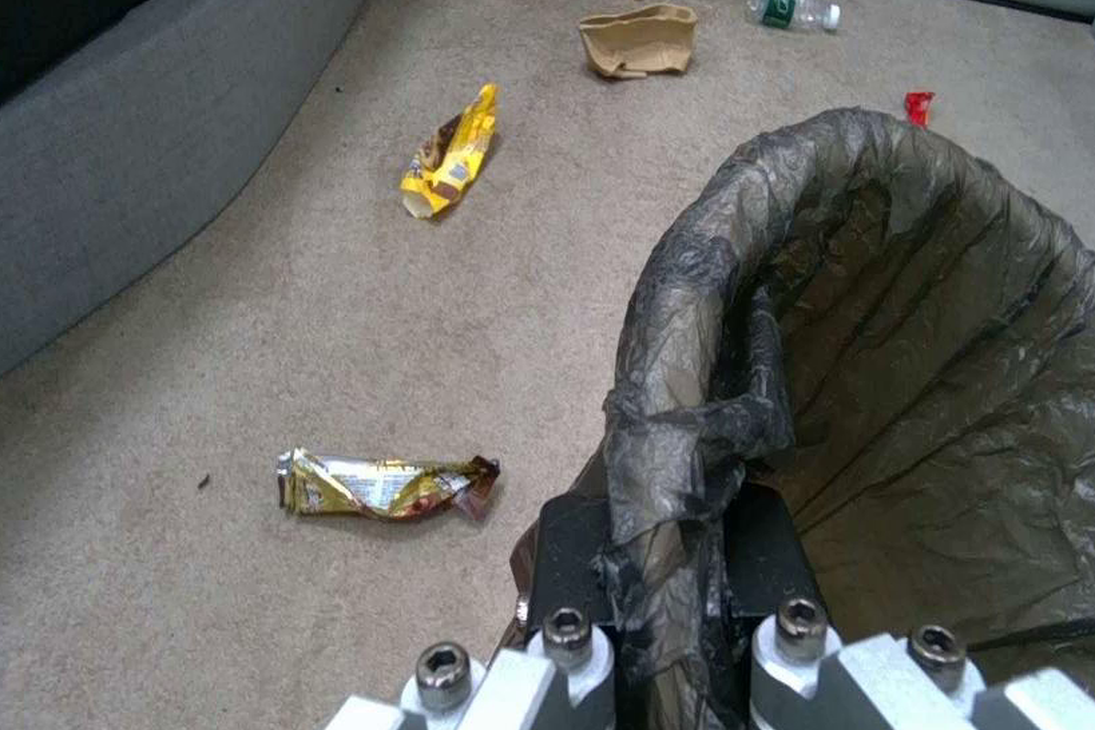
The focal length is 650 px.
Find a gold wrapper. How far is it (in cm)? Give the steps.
Position in the image: (318, 485)
Edge pixels: (278, 481), (490, 490)
Span in the image = √((490 - 278)² + (490 - 481)²) = 212 px
Real span ≈ 17.8 cm
Depth = focal length · real span / span in the image = 650 · 17.8 / 212 = 54.6 cm
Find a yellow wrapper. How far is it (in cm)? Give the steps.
Position in the image: (448, 161)
Edge pixels: (410, 213), (498, 92)
Span in the image = √((498 - 410)² + (213 - 92)²) = 150 px
Real span ≈ 18.1 cm
Depth = focal length · real span / span in the image = 650 · 18.1 / 150 = 78.4 cm
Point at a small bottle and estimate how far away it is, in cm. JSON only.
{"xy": [777, 4], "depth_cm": 117.7}
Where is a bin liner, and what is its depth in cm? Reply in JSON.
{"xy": [867, 332], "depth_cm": 20.1}
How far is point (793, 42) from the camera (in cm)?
117.1
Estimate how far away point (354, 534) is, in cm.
55.9
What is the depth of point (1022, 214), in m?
0.183
